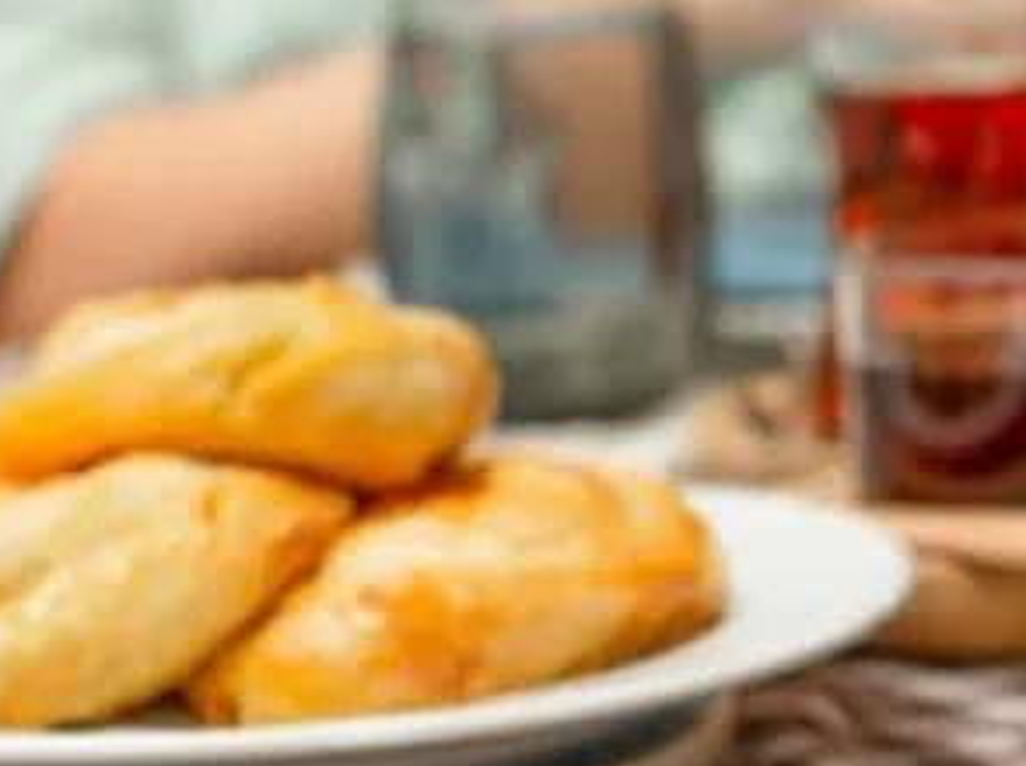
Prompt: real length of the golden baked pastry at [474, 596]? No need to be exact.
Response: close to 8 centimetres

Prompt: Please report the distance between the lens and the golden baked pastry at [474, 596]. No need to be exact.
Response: Somewhere near 80 centimetres.

